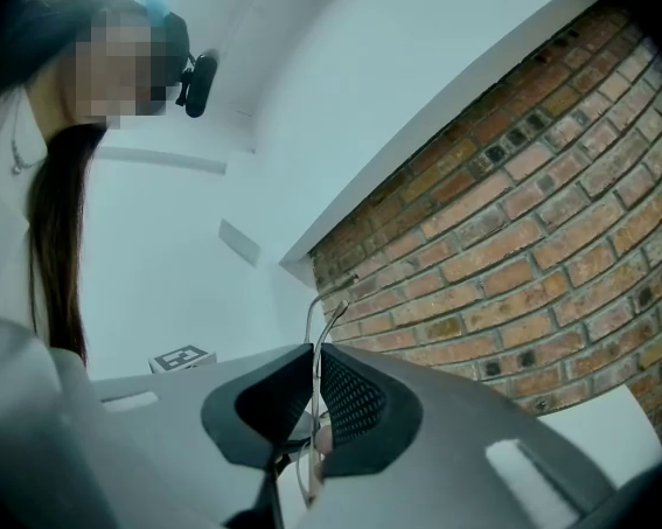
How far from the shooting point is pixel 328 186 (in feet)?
1.520

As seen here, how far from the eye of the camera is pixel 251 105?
1.106 m

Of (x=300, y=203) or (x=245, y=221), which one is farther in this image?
(x=245, y=221)

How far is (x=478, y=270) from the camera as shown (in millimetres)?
322

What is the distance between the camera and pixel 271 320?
0.635 meters

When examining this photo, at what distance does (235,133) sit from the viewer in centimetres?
94.5

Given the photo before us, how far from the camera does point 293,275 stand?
0.744m

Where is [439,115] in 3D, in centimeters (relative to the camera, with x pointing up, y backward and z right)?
(33.0, -28.6, 24.7)

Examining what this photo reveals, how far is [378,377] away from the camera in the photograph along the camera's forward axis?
2.64 inches

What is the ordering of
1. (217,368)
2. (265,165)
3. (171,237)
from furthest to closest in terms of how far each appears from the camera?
1. (265,165)
2. (171,237)
3. (217,368)

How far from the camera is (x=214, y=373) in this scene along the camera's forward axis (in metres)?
0.059

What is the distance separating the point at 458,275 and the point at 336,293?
0.419 m

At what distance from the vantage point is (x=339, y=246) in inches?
25.98

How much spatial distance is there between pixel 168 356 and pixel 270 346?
1.621 feet

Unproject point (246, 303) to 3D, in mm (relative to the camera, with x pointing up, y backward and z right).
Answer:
(-148, -621, -318)

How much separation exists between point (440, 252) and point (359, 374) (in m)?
0.410

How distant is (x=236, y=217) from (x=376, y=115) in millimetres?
690

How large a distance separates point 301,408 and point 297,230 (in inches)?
21.31

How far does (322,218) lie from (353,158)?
19.5cm

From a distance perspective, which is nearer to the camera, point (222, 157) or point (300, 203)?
point (300, 203)

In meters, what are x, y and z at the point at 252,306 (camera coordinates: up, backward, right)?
(-0.161, -0.625, -0.296)

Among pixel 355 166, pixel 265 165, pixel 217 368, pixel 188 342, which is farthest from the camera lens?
pixel 265 165

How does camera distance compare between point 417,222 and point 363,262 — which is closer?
point 417,222
